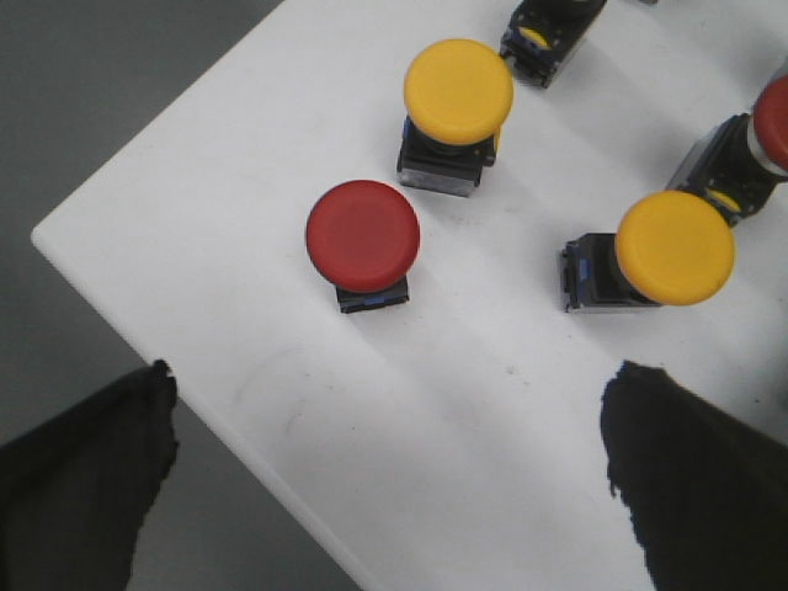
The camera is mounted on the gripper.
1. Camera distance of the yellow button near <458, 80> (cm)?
20.7cm
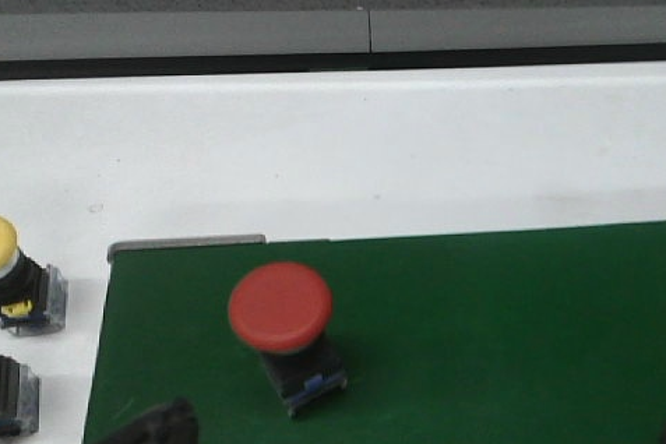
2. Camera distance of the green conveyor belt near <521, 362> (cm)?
32.7cm
